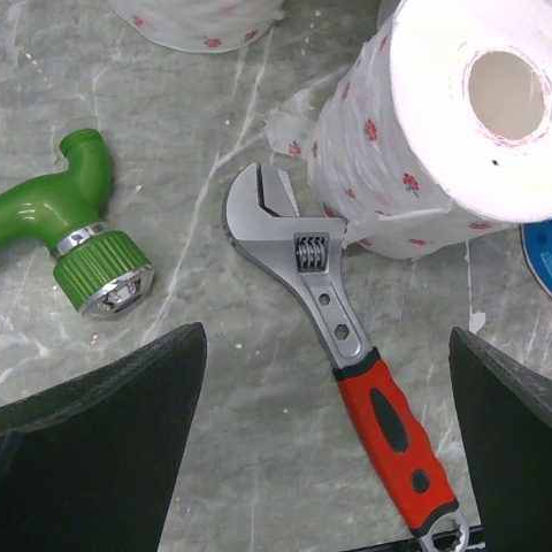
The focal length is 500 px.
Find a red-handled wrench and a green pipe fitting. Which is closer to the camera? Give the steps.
Red-handled wrench: at (291, 244), depth ≈ 27.3 cm
Green pipe fitting: at (47, 209), depth ≈ 22.1 cm
Depths: 22.1 < 27.3
Answer: green pipe fitting
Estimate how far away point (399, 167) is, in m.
0.202
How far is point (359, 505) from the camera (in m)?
0.286
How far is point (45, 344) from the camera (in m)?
0.240
